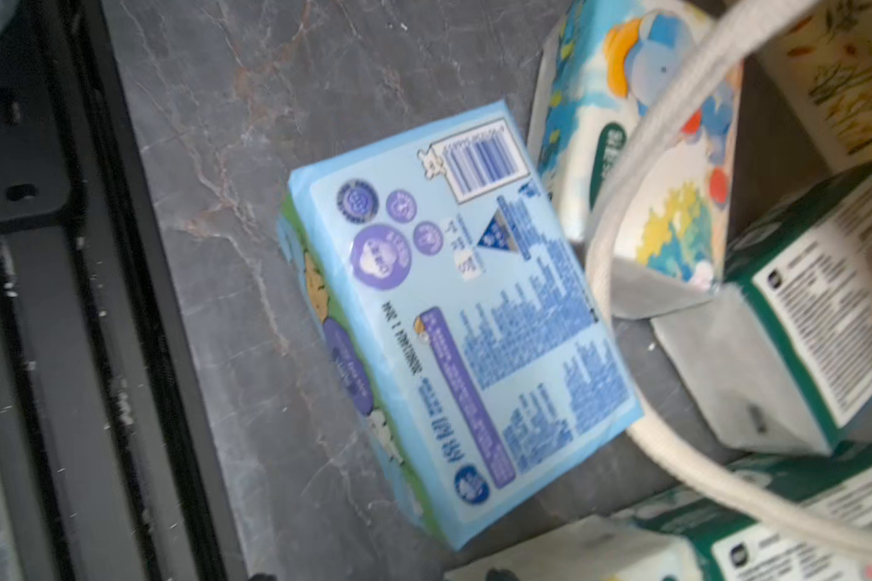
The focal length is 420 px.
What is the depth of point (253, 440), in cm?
18.9
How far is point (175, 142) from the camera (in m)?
0.20
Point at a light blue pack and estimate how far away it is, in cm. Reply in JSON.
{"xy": [483, 375], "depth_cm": 15.6}
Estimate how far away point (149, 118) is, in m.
0.20
